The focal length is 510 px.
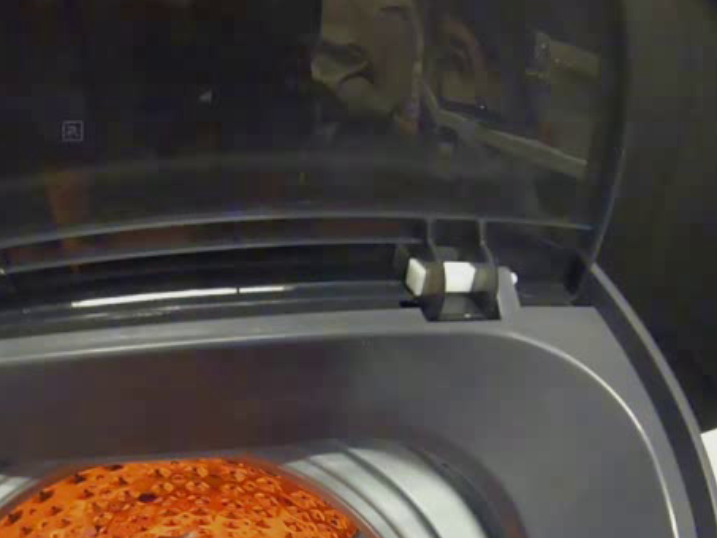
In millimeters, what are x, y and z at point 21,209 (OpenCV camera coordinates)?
(-119, -32, 159)

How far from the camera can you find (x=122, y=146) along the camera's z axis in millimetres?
163

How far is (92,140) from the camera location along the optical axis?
0.158 m

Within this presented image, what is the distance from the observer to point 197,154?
0.571 ft

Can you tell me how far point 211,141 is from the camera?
0.173 meters

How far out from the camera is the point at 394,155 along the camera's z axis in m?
0.197

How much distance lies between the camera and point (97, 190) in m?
0.168

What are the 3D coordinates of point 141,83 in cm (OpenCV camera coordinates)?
(-6.4, -7.7, 15.3)

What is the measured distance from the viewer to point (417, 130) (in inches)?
7.62

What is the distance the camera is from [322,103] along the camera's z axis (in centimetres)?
17.8

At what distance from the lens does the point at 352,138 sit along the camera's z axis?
0.189 m

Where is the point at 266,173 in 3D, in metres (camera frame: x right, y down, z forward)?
(-0.031, -0.041, 0.187)
